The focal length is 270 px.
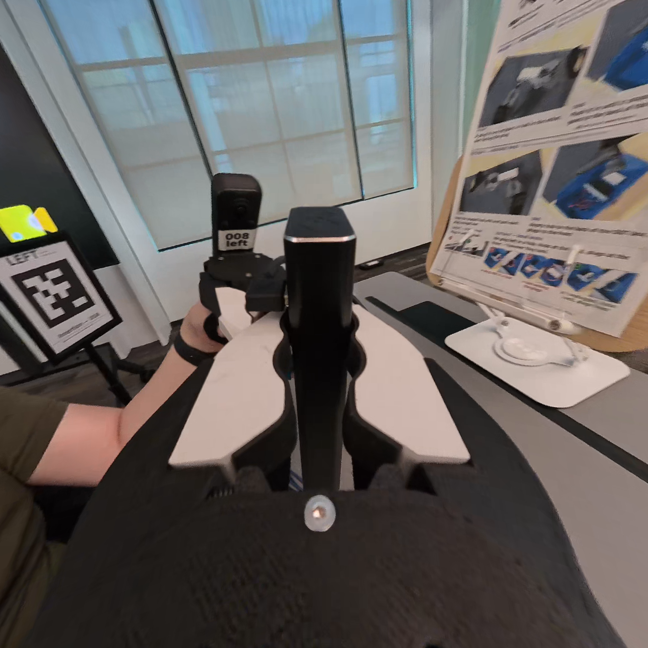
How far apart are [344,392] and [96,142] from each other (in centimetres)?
310.7

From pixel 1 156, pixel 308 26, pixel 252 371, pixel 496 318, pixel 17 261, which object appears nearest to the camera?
pixel 252 371

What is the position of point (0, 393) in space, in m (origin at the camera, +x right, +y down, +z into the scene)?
(-0.410, 0.088, 0.344)

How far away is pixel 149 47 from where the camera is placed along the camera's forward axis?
2.13 metres

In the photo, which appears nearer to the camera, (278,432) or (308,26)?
(278,432)

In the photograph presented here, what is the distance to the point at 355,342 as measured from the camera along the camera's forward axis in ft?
0.33

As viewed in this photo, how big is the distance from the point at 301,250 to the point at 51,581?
0.53 m

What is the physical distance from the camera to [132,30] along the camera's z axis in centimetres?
206.3

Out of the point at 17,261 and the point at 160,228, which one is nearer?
the point at 17,261

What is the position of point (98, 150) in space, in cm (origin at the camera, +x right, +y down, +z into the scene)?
(-181.4, -139.7, 218.2)

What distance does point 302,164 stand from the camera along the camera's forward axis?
282.3cm

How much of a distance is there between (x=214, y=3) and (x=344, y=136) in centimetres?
141.4

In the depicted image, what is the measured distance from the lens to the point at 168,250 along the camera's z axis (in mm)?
2618

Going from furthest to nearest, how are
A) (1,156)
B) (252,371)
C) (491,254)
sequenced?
(1,156), (491,254), (252,371)

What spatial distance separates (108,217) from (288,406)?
3017 millimetres

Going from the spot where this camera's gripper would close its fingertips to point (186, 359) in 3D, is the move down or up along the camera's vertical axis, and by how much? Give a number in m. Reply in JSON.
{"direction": "down", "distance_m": 0.053}

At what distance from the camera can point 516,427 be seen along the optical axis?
0.37m

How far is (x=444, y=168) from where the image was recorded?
3086 mm

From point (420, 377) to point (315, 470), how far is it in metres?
0.10

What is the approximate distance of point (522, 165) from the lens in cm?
36.6

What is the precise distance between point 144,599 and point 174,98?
3.22 m

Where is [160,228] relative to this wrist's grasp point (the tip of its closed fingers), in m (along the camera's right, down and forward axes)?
(-1.551, -0.901, 2.435)

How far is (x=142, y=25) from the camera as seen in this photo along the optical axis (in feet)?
6.80

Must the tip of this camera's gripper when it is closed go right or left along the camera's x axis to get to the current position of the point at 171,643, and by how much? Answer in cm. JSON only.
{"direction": "left", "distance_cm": 2.0}

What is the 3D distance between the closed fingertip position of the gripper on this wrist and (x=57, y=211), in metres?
1.57

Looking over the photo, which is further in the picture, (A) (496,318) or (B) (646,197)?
(A) (496,318)

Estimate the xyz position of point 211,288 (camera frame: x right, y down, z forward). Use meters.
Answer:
(-0.107, -0.034, 0.257)
